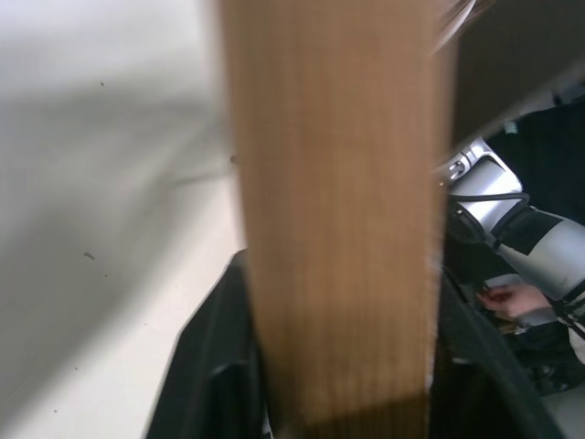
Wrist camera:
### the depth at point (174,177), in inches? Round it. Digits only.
11

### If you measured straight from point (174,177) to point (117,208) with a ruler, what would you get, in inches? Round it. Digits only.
2

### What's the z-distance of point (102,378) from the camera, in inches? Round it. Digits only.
8

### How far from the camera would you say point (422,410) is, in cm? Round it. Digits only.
6

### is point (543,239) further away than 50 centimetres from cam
No.

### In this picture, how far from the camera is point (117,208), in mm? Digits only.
234

